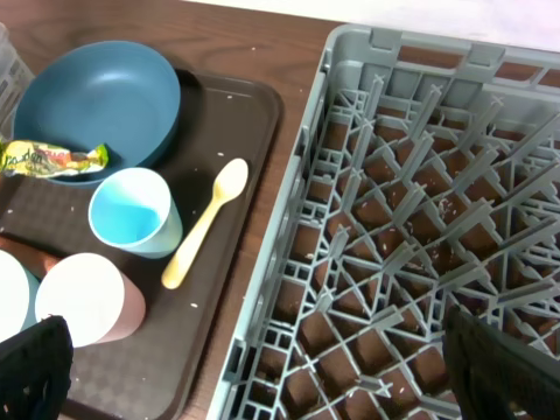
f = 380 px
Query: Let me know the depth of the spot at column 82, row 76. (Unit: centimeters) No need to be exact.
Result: 47 centimeters
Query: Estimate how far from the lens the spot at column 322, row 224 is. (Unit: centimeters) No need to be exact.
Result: 40 centimeters
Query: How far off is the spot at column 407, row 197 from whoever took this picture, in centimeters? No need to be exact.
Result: 35 centimeters
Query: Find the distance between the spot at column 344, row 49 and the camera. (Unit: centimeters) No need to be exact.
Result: 40 centimeters
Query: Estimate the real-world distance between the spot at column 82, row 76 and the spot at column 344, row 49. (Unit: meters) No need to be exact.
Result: 0.33 meters
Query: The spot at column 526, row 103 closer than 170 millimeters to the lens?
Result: no
